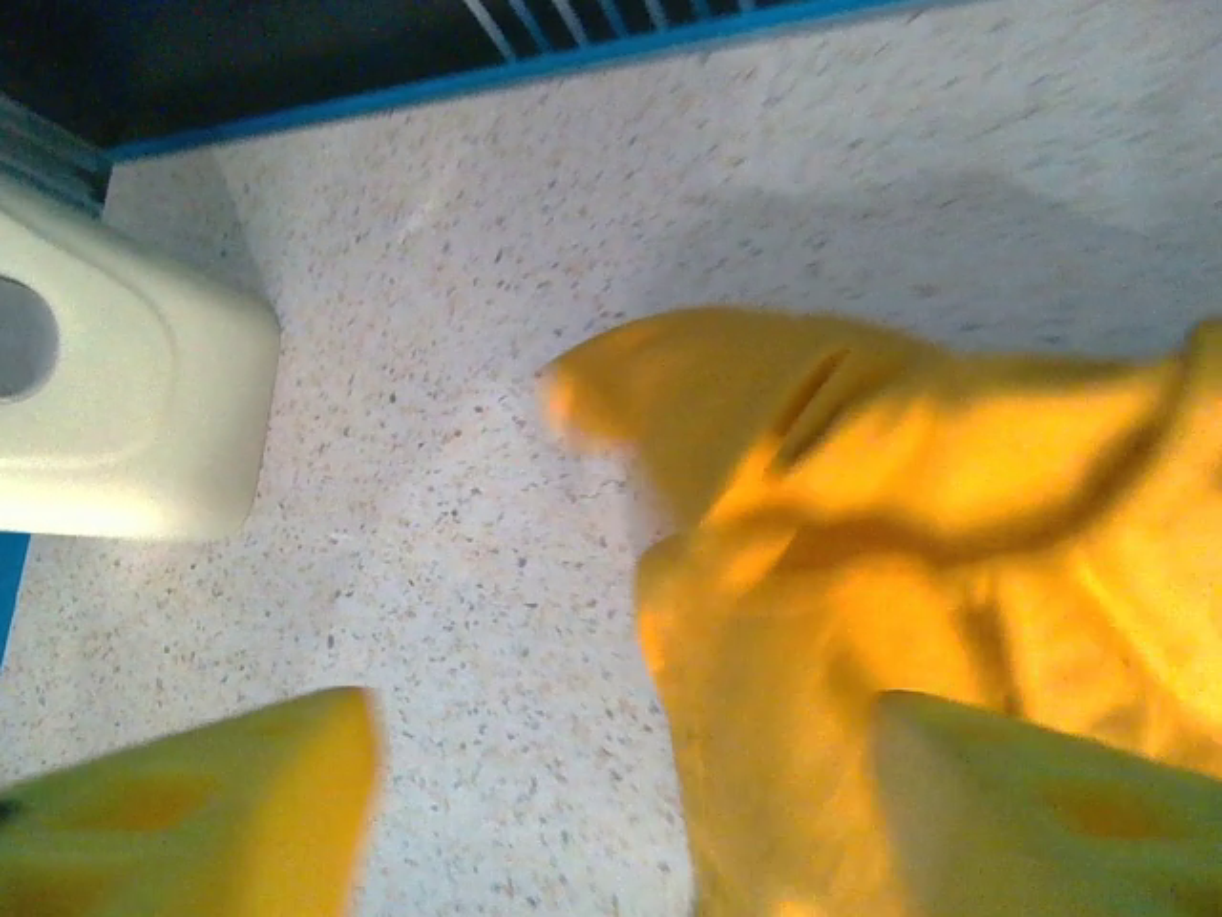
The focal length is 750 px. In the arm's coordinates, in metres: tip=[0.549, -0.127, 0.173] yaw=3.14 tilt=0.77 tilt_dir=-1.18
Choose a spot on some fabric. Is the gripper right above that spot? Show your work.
Fabric: pixel (982, 530)
Spot straight below the gripper: (782, 674)
Offset right in the picture ≈ 0.056 m
Offset up in the picture ≈ 0.039 m
Picture right, in the arm's axes = (cos(yaw), sin(yaw)) = (cos(3.14), sin(3.14)) = (-1.000, 0.002)
Picture up, in the arm's axes = (-sin(yaw), cos(yaw)) = (-0.002, -1.000)
Move = offset right × picture right + offset up × picture up = 0.056 × (-1.000, 0.002) + 0.039 × (-0.002, -1.000) = (-0.056, -0.039) m
Goal = tip + move = (0.549, -0.127) + (-0.056, -0.039) = (0.493, -0.166) m
Length of the move = √((-0.056)² + (-0.039)²) = 0.068 m
Lined up (within 0.02 m)? 0.068 ≥ 0.02, so no
